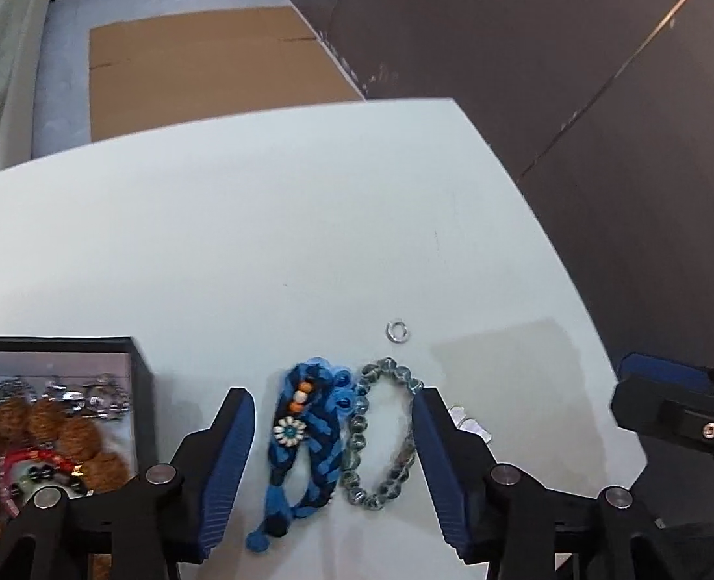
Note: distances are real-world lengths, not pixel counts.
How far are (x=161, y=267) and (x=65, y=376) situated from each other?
7.7cm

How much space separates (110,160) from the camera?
0.674ft

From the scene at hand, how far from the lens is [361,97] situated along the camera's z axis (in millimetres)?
989

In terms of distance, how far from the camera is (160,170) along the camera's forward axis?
215 millimetres

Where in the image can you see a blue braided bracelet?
(301,447)

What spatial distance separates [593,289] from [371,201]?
53.5cm

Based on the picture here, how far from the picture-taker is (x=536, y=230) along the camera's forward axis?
29.8cm

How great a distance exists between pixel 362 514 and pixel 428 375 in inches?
3.35

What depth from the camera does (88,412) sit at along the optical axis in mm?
144

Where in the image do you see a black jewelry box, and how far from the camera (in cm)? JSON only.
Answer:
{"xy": [27, 447], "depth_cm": 12.0}

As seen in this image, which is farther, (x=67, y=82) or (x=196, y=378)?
(x=67, y=82)

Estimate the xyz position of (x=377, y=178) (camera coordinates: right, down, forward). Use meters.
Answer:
(0.015, -0.076, 0.267)

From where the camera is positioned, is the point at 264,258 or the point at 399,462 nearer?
the point at 399,462

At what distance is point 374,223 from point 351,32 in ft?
3.158

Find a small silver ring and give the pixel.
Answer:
(396, 332)

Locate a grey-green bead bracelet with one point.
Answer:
[383, 430]

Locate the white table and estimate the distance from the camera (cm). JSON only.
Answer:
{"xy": [197, 244], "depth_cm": 20.6}

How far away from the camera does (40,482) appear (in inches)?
4.77

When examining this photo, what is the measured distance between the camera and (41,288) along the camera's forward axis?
16.3cm

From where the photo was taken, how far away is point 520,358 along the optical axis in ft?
0.802

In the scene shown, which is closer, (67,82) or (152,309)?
(152,309)

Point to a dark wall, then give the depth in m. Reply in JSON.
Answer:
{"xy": [586, 3], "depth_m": 0.429}

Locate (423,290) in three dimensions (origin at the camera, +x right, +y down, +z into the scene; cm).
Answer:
(4.1, 0.0, 24.2)
